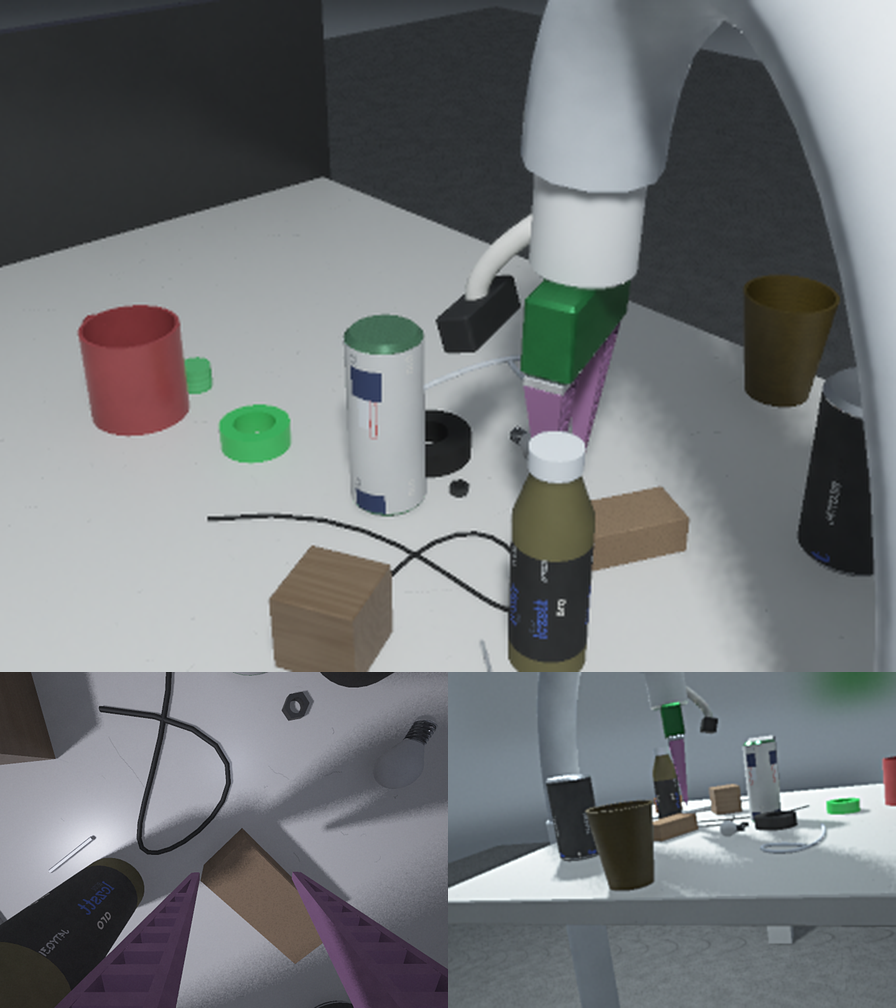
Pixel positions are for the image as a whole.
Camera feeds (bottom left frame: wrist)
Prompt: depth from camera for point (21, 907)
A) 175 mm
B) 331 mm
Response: A

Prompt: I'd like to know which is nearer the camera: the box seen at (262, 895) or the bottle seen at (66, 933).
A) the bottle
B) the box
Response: A

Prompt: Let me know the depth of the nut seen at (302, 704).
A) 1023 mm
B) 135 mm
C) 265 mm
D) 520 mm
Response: B

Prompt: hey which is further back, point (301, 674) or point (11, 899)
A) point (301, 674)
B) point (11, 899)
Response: B

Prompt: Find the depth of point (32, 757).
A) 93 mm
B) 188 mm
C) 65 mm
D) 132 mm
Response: D

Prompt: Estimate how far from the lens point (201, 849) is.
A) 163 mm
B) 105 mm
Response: A

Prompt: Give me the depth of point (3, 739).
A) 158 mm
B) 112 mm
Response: B

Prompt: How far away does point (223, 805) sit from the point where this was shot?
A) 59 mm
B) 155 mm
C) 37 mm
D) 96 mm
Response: B

